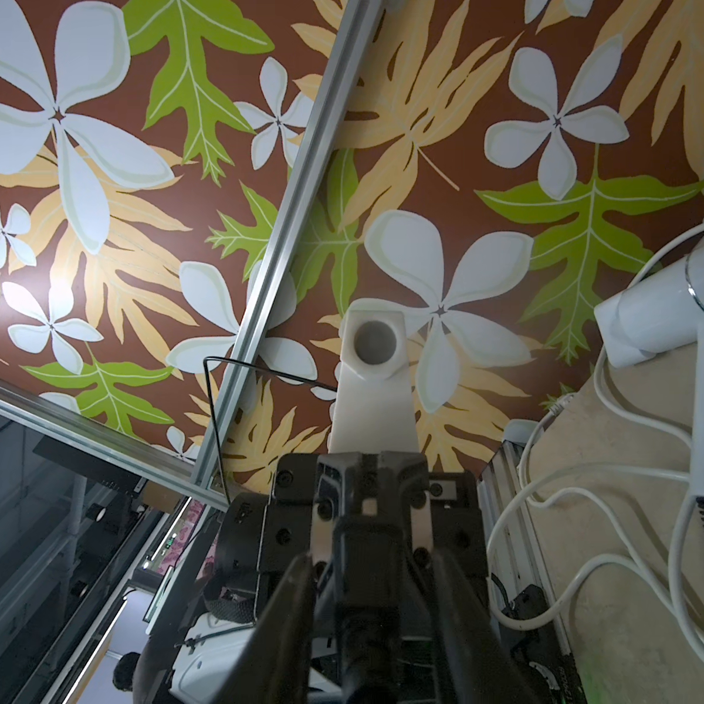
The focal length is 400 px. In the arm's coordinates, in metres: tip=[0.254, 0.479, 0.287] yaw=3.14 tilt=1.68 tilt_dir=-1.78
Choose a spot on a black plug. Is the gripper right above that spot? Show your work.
Black plug: pixel (368, 584)
Where the gripper would land: (368, 576)
Offset right in the image ≈ -0.001 m
Offset up in the image ≈ -0.001 m
Image right, in the arm's axes = (cos(yaw), sin(yaw)) = (cos(3.14), sin(3.14)) = (-1.000, 0.002)
Image up, in the arm's axes = (-sin(yaw), cos(yaw)) = (-0.002, -1.000)
Move = offset right × image right + offset up × image up = -0.001 × (-1.000, 0.002) + (-0.001) × (-0.002, -1.000) = (0.001, 0.001) m
Goal = tip + move = (0.254, 0.479) + (0.001, 0.001) = (0.255, 0.480) m
Distance to move = √(0.001² + 0.001²) = 0.001 m
Lined up (within 0.02 m)? 0.001 < 0.02, so yes
